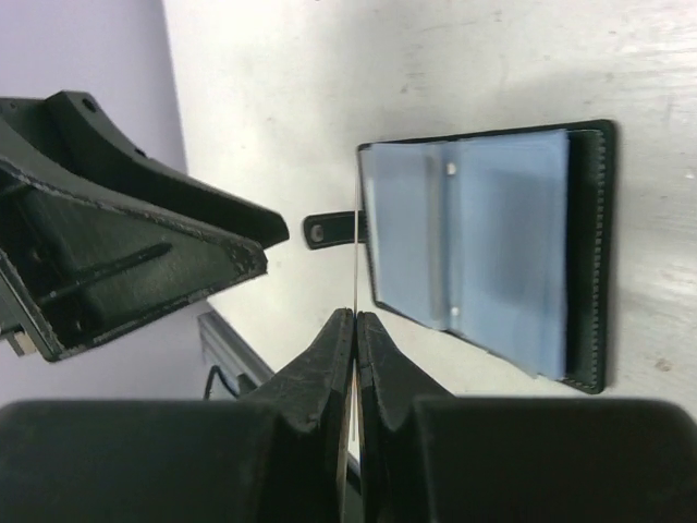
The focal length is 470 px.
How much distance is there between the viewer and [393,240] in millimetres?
271

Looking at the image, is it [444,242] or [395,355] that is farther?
[444,242]

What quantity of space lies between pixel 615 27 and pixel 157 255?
0.585 ft

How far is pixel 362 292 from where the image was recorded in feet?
1.078

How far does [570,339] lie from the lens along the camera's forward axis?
0.187 m

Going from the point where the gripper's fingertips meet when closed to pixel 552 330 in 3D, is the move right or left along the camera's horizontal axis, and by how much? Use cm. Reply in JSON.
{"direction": "right", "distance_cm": 7.9}

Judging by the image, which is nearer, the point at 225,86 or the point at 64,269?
the point at 64,269

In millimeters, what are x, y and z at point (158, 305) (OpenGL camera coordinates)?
(-73, -17, -183)

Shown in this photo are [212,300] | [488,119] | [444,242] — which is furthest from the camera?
[212,300]

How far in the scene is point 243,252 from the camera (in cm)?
17.9

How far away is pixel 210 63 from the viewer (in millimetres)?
495

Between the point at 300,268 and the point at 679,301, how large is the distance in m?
0.297

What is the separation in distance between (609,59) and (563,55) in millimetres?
18

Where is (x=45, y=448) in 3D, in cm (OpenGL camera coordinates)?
(-2.0, -1.3, -3.2)

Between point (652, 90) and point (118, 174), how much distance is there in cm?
21.7

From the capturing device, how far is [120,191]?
223 millimetres

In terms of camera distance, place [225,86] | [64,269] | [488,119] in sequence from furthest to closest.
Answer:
1. [225,86]
2. [488,119]
3. [64,269]

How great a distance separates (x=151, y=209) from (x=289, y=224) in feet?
0.769

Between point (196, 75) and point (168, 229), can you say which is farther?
point (196, 75)

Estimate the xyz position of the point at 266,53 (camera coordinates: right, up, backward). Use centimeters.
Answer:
(-6.5, 16.5, -37.7)

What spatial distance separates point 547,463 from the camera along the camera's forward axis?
0.100 ft

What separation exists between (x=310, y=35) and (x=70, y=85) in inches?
17.63

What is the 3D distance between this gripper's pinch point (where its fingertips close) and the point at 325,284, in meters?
0.226

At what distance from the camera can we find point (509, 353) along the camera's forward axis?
210 mm

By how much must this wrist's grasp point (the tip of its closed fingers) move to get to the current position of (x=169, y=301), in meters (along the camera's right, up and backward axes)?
(-0.070, 0.003, -0.033)

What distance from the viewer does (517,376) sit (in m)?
0.222

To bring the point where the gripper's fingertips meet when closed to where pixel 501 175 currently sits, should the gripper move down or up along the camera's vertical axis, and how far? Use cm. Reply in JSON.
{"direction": "up", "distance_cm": 5.4}
